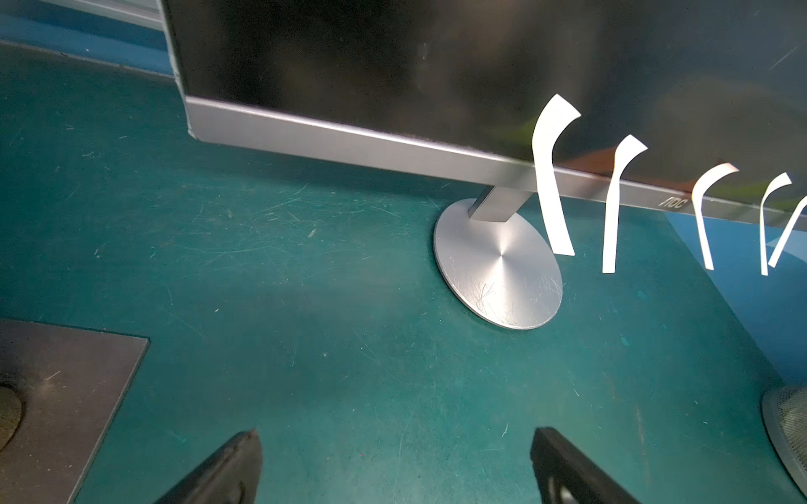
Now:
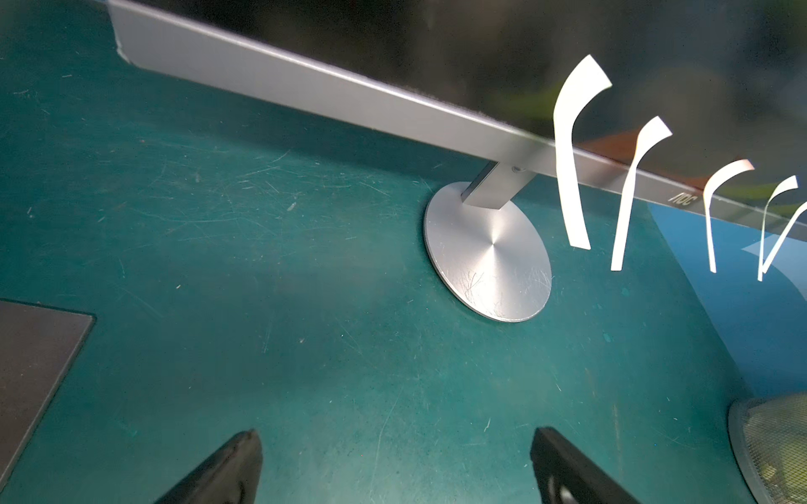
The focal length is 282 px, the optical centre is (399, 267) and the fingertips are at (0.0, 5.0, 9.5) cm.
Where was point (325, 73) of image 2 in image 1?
[340, 131]
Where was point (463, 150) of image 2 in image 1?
[458, 178]
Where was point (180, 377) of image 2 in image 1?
[221, 390]
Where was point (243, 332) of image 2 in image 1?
[273, 348]
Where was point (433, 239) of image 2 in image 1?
[443, 254]
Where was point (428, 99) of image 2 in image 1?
[424, 141]
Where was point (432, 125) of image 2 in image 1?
[428, 162]
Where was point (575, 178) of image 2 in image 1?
[558, 194]
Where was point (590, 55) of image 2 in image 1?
[558, 94]
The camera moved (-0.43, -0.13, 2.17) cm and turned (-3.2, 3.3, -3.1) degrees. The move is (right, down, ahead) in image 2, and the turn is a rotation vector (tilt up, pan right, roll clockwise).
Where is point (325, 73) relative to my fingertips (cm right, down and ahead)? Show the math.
In image 1: (340, 131)
Lens distortion: small
Without the rotation = (340, 131) rotated by (3.2, -3.3, 3.1) degrees = (329, 105)
Shift in y = 105 - 73 = 32 px
Pixels from centre = 105 - 267 = -162 px
Depth = (focal length * move down - pixels from centre * move ahead) / shift = (282 * (-0.13) - (-162) * 2.17) / 32 = (-36.66 - (-351.54)) / 32 = 314.88 / 32 = 9.8 cm
Right of the camera ~ -2.6 cm
Down from the camera ~ -6.3 cm
From the fingertips = (right, down, depth) - fingertips = (-2.6, -6.3, 9.8) - (0.0, 5.0, 9.5) = (-2.6, -11.3, 0.3) cm
Between the fingers? no
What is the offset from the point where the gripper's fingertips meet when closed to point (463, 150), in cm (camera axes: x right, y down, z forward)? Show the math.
In image 1: (458, 178)
Lens distortion: small
Without the rotation = (458, 178) rotated by (3.2, -3.3, 3.1) degrees = (447, 164)
Shift in x = 447 - 463 = -16 px
Pixels from centre = 447 - 399 = 48 px
Depth = (focal length * move right - pixels from centre * move ahead) / shift = (282 * (-0.43) - 48 * 2.17) / (-16) = (-121.26 - 104.16) / (-16) = -225.42 / (-16) = 14.1 cm
Right of the camera ~ 3.2 cm
Down from the camera ~ -5.5 cm
From the fingertips = (right, down, depth) - fingertips = (3.2, -5.5, 14.1) - (0.0, 5.0, 9.5) = (3.2, -10.5, 4.6) cm
Between the fingers? no
